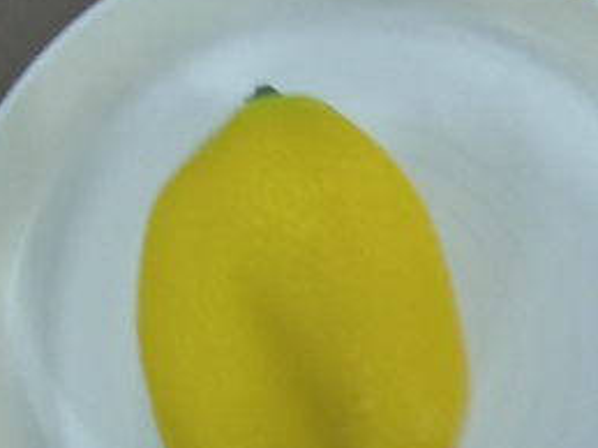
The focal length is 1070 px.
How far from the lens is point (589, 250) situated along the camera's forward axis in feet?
0.775

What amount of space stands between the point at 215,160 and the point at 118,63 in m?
0.048

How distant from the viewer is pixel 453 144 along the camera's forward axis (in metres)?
0.242

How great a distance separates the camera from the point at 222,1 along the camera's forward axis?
0.246 meters

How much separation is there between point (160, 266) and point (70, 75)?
0.183ft

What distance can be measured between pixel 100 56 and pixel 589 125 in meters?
0.111

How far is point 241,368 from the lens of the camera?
0.201 m

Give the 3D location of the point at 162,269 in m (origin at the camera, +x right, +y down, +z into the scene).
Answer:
(-0.027, 0.009, 0.215)

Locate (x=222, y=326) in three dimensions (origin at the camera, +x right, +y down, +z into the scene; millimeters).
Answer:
(-14, 19, 203)

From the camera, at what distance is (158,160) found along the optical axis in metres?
0.249

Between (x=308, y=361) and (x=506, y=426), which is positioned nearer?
(x=308, y=361)

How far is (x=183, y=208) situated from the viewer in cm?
21.4

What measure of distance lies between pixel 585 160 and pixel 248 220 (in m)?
0.082

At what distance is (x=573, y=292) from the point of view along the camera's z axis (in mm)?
237

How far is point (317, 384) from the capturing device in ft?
0.651

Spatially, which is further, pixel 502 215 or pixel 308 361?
pixel 502 215

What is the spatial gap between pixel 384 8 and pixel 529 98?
0.039 metres

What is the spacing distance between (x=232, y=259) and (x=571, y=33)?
0.309 ft

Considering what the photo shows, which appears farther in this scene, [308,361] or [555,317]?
[555,317]

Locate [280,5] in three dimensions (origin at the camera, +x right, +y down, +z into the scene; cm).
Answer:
(-0.4, -5.0, 24.7)

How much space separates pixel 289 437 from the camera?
7.84 inches
